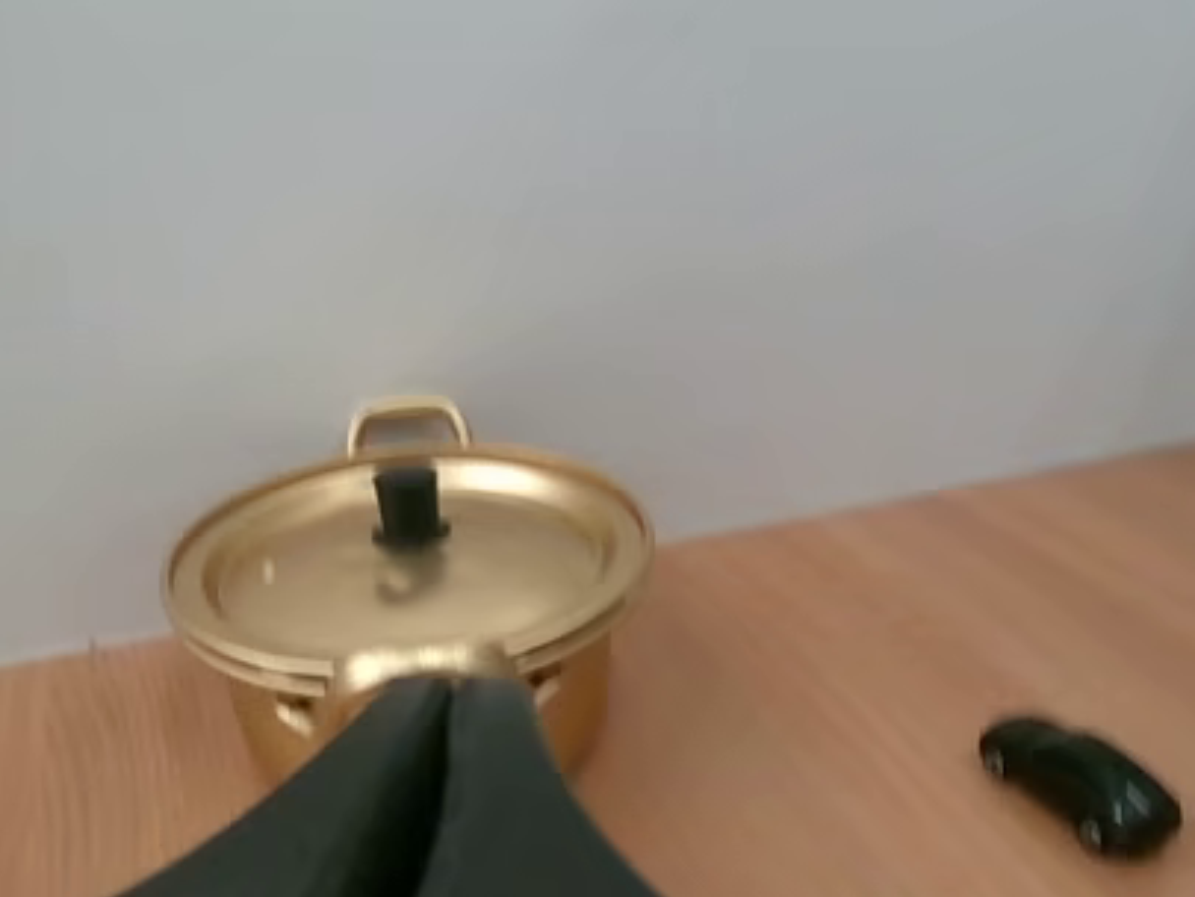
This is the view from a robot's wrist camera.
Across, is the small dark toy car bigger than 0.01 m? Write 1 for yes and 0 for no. 1
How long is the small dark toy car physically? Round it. approx. 0.06 m
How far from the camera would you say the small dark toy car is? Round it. approx. 0.36 m
